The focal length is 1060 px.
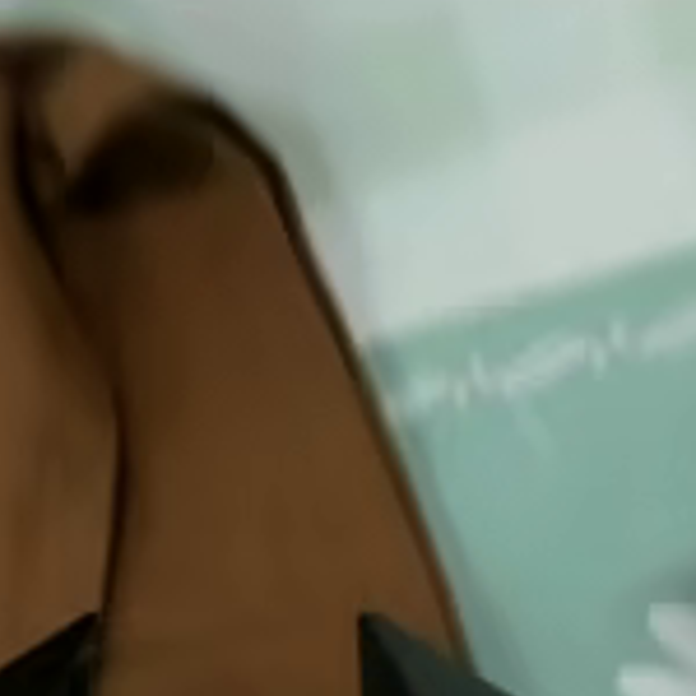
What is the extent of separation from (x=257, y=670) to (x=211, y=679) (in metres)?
0.015

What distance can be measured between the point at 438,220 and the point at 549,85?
4.3 cm

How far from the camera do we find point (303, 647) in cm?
31.1

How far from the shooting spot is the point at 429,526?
301mm

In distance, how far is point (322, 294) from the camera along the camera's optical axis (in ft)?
1.009

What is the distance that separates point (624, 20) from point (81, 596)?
0.720 ft

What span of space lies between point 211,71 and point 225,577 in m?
0.149

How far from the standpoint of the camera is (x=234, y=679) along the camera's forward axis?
31.5 cm

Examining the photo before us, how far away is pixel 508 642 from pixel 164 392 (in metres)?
0.122

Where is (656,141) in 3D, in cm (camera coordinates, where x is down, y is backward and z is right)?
(-4.9, -27.5, 7.4)

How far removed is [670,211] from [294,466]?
0.391 ft

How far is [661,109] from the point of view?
274 millimetres

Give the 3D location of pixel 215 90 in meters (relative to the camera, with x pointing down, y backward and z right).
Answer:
(-0.074, -0.312, -0.038)

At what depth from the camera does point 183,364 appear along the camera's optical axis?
314 mm

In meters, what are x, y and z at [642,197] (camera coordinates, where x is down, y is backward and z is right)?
(-0.037, -0.277, 0.072)

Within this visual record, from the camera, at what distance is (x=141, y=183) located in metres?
0.313

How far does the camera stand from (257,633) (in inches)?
12.32

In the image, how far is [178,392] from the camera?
314mm
